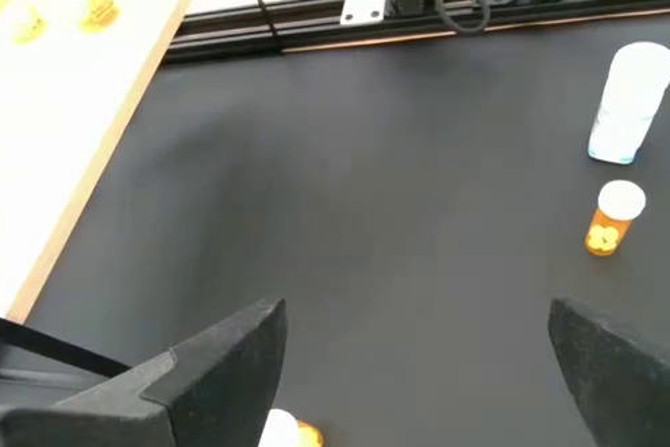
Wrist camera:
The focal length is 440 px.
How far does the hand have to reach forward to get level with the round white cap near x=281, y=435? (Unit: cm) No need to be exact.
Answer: 10 cm.
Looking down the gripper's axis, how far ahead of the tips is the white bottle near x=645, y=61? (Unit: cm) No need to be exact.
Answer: 23 cm.
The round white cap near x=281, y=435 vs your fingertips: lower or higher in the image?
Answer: Lower.
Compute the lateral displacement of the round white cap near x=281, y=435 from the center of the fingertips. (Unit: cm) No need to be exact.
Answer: Left: 7 cm.
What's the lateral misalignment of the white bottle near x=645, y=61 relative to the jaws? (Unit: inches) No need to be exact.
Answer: Right: 7 in.
